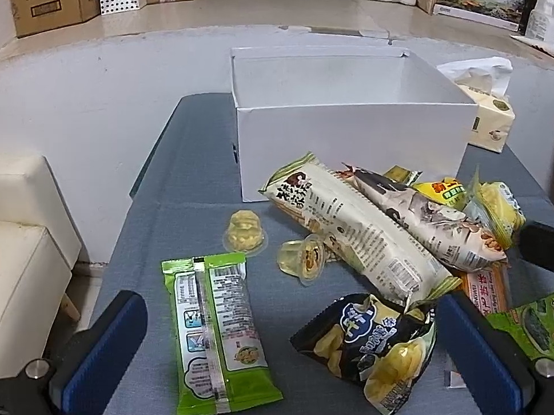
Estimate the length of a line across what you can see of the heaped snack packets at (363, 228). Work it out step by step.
True size: about 5.4 cm
Edges: (340, 257), (379, 210)
Size in the image = sqrt((379 - 340)^2 + (257 - 210)^2) = 61 px
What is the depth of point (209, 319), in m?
0.268
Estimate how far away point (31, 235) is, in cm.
67.1
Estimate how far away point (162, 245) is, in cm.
34.8
